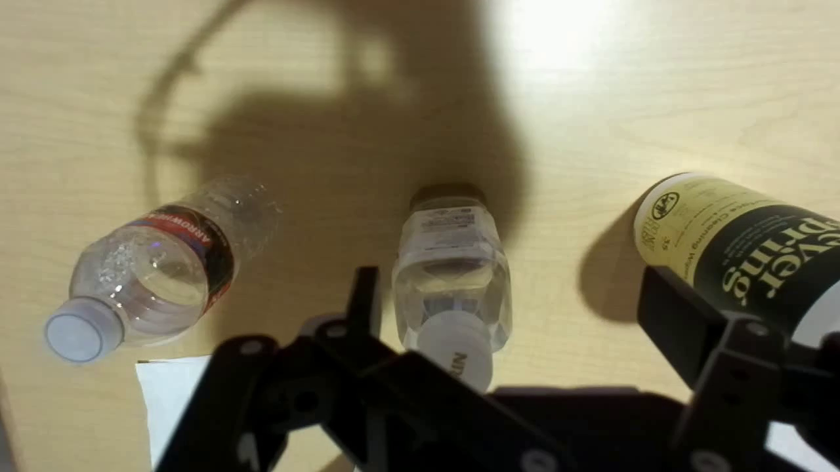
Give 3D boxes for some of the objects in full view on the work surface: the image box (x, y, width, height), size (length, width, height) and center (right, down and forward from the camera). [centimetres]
- plastic water bottle: [45, 177, 234, 186]; [5.7, 4.1, 20.1]; [-13.3, 0.5, 29.6] cm

